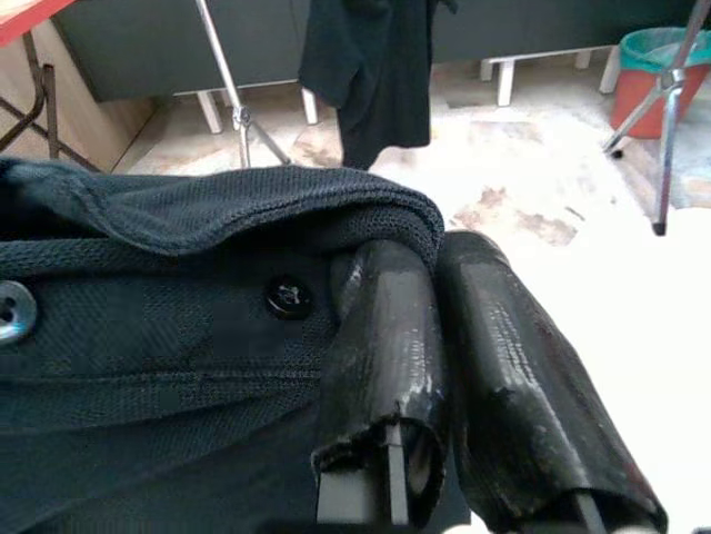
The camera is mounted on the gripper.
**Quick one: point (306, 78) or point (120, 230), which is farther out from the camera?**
point (306, 78)

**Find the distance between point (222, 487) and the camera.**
10.8 cm

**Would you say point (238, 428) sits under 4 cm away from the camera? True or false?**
false

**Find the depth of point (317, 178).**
8.6 cm

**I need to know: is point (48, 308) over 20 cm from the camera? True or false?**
false

